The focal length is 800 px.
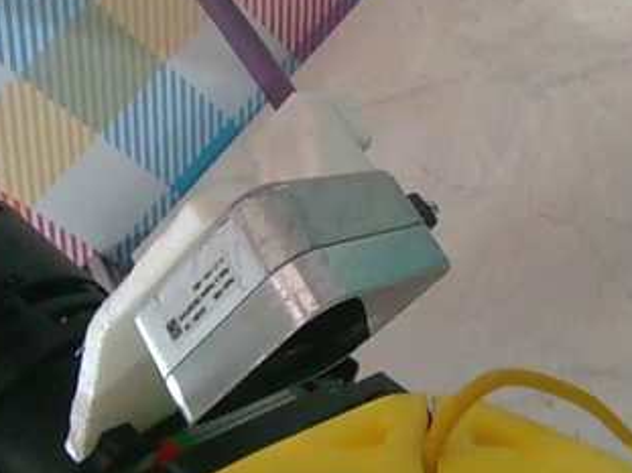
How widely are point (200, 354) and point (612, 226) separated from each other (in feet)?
1.100

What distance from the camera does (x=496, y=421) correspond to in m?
0.084

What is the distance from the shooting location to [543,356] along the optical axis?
40.8cm

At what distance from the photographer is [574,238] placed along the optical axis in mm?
432

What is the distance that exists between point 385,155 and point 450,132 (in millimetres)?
56

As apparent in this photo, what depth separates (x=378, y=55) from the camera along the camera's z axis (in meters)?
0.653

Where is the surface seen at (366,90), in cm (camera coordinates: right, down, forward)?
(4.1, -11.8, 63.9)

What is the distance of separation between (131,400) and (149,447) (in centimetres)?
1.3

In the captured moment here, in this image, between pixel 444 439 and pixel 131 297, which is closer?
pixel 444 439

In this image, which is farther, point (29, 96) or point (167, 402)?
point (29, 96)

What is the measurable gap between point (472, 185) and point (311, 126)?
0.359 metres

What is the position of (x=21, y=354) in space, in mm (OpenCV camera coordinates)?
(-66, 26, 194)

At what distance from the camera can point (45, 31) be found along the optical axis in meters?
0.676

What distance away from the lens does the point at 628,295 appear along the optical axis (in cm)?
39.1

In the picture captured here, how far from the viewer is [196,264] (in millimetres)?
134

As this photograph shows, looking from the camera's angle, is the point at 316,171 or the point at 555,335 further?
the point at 555,335

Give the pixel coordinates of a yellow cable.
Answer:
[584, 404]

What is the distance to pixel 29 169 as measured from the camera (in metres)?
0.723
